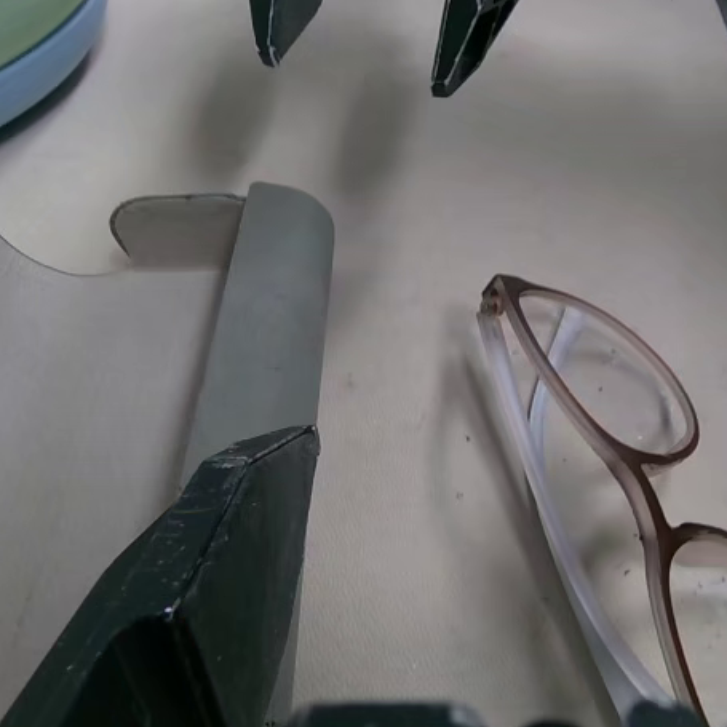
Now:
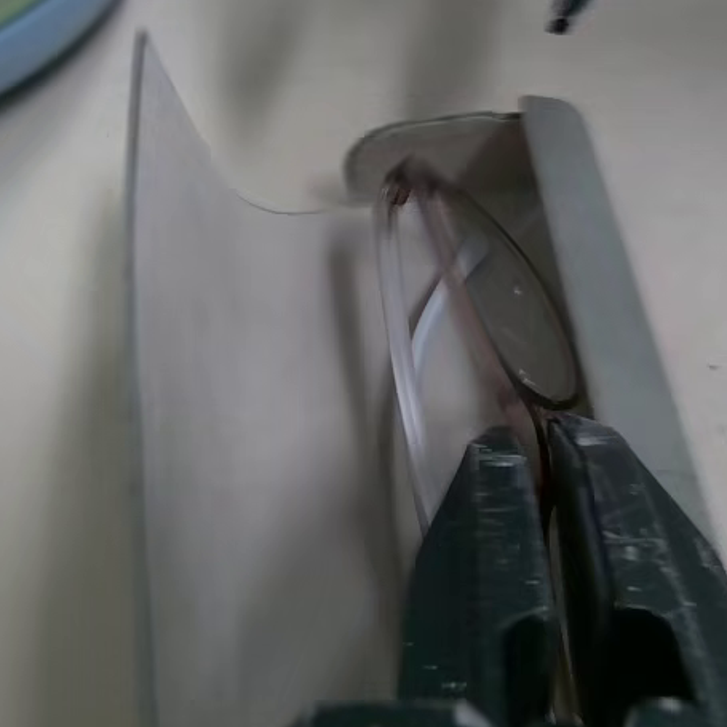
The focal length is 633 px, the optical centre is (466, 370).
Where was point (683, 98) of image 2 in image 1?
[523, 200]
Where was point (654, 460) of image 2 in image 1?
[312, 485]
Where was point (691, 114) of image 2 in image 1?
[527, 213]
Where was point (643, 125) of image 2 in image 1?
[479, 220]
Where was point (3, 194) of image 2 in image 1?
out of view
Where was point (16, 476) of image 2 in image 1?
out of view
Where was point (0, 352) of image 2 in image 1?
out of view
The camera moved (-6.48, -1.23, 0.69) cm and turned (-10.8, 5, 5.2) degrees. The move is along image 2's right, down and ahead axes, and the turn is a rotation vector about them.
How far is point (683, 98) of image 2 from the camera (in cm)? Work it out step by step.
In image 1: (523, 200)
Lens distortion: small
Corrected for the turn = (523, 200) rotated by (10.8, -5, -5.2) degrees = (447, 62)
Shift in x = 447 − 683 = -236 px
Pixels from centre = 447 − 466 = -19 px
Depth = (focal length × move right − pixels from centre × move ahead) / shift = (633 × (-6.48) − (-19) × 0.69) / (-236) = (-4101.84 − (-13.11)) / (-236) = -4088.73 / (-236) = 17.3 cm
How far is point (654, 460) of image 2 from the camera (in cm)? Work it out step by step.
In image 1: (312, 485)
Lens distortion: small
Corrected for the turn = (312, 485) rotated by (10.8, -5, -5.2) degrees = (261, 382)
Shift in x = 261 − 654 = -393 px
Pixels from centre = 261 − 466 = -205 px
Depth = (focal length × move right − pixels from centre × move ahead) / shift = (633 × (-6.48) − (-205) × 0.69) / (-393) = (-4101.84 − (-141.45)) / (-393) = -3960.39 / (-393) = 10.1 cm
